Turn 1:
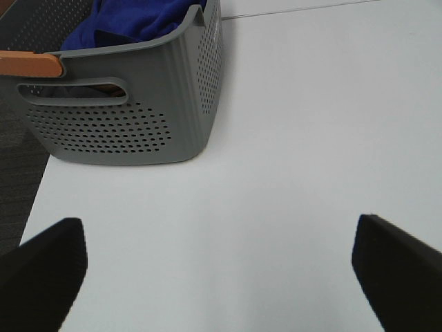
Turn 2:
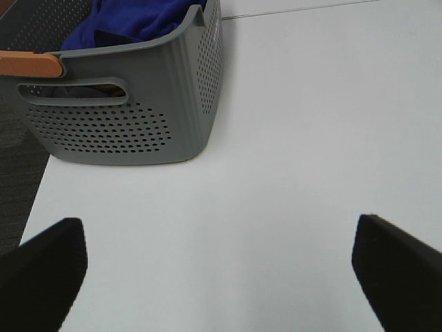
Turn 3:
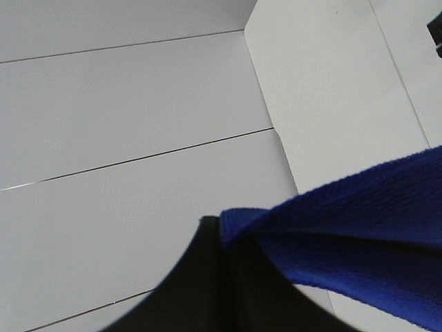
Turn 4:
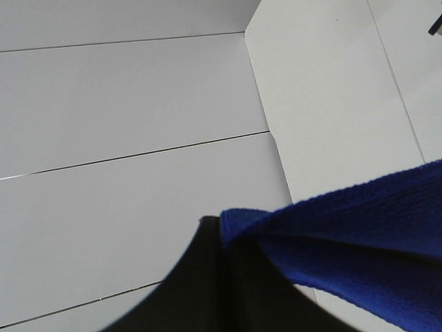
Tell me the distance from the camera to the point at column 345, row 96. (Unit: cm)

It's 79.7 cm away.

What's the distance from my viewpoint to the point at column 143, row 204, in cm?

105.3 cm from the camera.

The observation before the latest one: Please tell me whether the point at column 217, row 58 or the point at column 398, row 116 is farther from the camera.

That would be the point at column 217, row 58.

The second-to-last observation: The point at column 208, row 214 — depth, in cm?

Its depth is about 108.2 cm.

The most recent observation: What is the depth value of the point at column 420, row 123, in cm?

62.4 cm or so.

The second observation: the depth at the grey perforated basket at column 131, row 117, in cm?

Its depth is about 38.6 cm.

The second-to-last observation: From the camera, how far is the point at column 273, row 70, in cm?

It's about 110.6 cm away.

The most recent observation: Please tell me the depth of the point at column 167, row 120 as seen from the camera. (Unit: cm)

113.5 cm, roughly.

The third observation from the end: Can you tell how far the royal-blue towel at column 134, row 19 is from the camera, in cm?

It's about 55.4 cm away.

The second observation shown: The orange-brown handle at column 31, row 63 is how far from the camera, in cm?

Maybe 32.2 cm.

